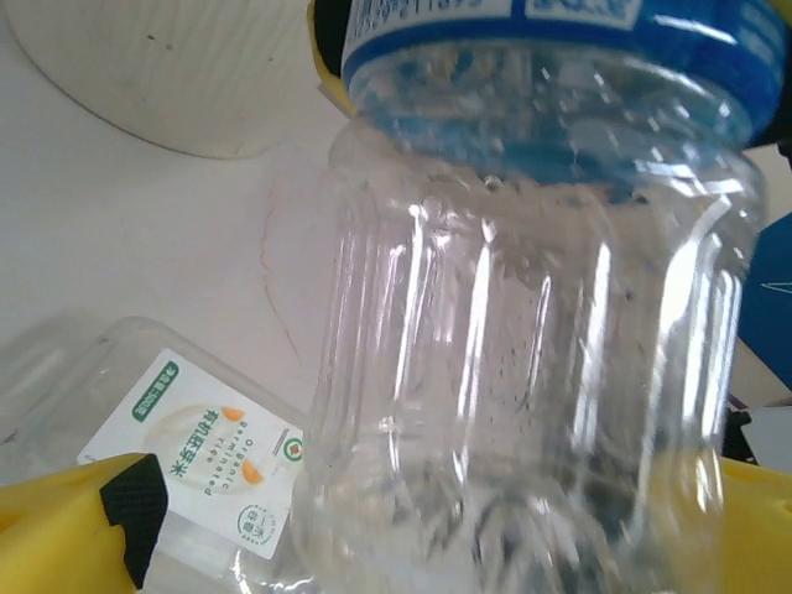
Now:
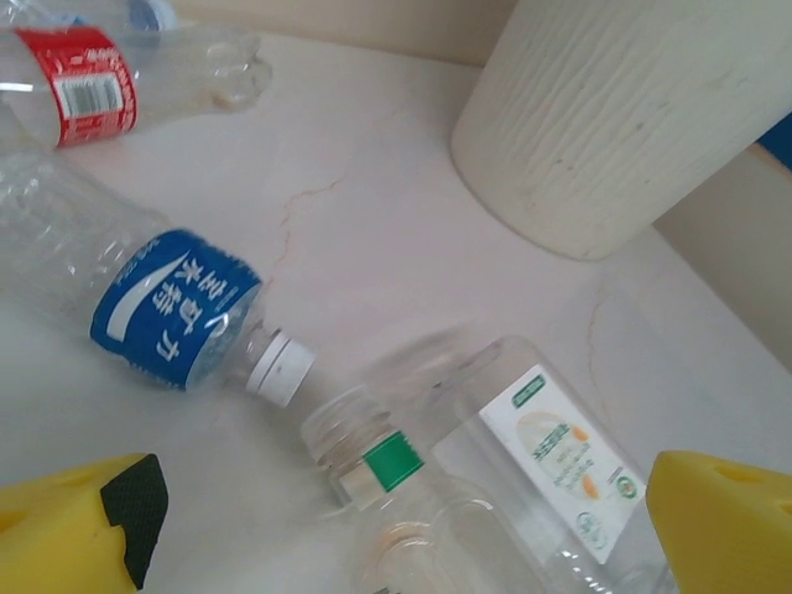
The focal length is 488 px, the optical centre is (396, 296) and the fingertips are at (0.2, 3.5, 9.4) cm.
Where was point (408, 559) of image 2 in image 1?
out of view
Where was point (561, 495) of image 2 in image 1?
[215, 503]
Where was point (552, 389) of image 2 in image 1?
[190, 372]
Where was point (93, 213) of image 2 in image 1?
out of view
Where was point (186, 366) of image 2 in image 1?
out of view
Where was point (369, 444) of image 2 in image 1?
out of view
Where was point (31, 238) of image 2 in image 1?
out of view
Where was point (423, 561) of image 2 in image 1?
out of view
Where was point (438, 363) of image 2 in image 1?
[41, 372]
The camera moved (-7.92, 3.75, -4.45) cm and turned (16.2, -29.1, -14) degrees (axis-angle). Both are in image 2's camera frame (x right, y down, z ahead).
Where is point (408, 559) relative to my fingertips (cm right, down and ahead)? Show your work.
In image 1: out of view, so can't triangulate
Estimated depth: about 20.9 cm
Right of the camera = (x - centre x) * depth / focal length = (408 - 396) * 20.9 / 488 = 0.5 cm
Down from the camera = (y - centre y) * depth / focal length = (559 - 296) * 20.9 / 488 = 11.3 cm
Offset = (right, down, depth) - fingertips = (0.5, 11.3, 20.9) - (0.2, 3.5, 9.4) = (0.3, 7.8, 11.5) cm
Would closing now pinch that exact spot? no
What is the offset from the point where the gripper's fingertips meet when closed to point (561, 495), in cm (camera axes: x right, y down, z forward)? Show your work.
In image 1: (215, 503)
Lens distortion: small
Corrected for the turn = (215, 503) rotated by (-16.2, 29.1, 14) degrees = (397, 640)
Parallax in x = 397 - 561 = -164 px
Pixels from centre = 397 - 396 = 1 px
Depth = (focal length * move right - pixels from centre * move ahead) / parallax = (488 * (-7.92) - 1 * (-4.45)) / (-164) = (-3864.96 - (-4.45)) / (-164) = -3860.51 / (-164) = 23.5 cm
Right of the camera = (x - centre x) * depth / focal length = (561 - 396) * 23.5 / 488 = 7.9 cm
Down from the camera = (y - centre y) * depth / focal length = (495 - 296) * 23.5 / 488 = 9.6 cm
Offset = (right, down, depth) - fingertips = (7.9, 9.6, 23.5) - (0.2, 3.5, 9.4) = (7.7, 6.1, 14.1) cm
Would closing now pinch that exact spot? no
